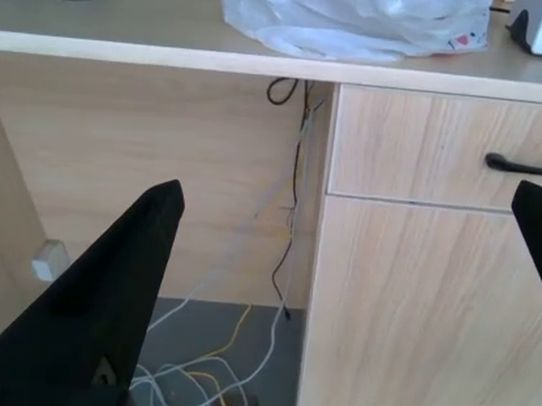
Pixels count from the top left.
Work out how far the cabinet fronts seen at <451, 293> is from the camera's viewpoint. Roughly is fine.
It's about 22 in away.
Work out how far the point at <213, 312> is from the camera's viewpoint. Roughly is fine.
It's about 49 in away.
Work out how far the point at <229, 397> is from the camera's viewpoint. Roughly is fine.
It's about 42 in away.
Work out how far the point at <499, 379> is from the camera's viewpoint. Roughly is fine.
It's about 25 in away.
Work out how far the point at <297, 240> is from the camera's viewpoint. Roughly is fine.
It's about 44 in away.
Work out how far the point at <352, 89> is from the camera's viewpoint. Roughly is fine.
It's about 16 in away.
